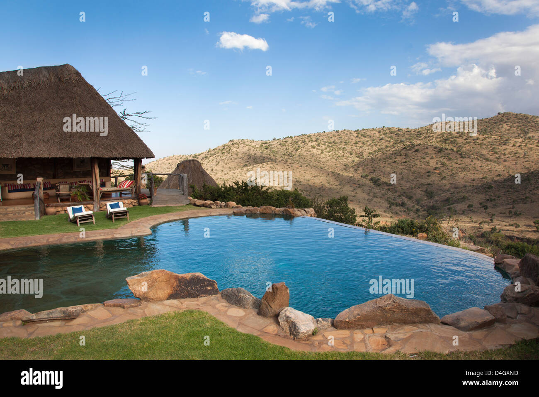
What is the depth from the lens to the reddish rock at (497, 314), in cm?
480.9
